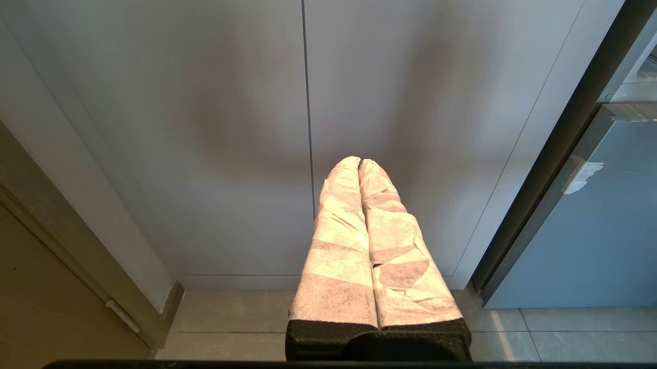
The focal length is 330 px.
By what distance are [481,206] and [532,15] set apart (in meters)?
0.496

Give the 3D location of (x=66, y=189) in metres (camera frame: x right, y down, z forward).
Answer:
(-0.543, 0.011, 0.697)

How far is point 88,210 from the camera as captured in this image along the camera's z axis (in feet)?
2.514

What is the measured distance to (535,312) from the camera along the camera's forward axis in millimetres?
1161

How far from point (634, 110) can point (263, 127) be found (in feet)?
2.396

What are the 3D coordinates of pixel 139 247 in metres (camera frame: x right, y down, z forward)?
(-0.553, 0.188, 0.988)

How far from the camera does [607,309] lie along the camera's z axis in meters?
1.167

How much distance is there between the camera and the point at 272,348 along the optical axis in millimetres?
1124

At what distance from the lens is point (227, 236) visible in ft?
3.321

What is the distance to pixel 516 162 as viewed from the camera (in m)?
0.800

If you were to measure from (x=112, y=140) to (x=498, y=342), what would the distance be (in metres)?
1.267

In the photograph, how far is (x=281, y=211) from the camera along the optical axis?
3.041 ft

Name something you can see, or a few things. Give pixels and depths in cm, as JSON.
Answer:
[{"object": "cabinet doors", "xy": [205, 127], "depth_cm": 72.6}]

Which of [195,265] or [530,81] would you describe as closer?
[530,81]

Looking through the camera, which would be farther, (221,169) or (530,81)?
(221,169)

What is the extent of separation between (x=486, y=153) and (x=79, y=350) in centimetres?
105.3

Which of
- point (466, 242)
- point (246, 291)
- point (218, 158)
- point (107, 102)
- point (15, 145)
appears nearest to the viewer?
point (15, 145)

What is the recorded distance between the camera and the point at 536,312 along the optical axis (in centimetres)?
116.1
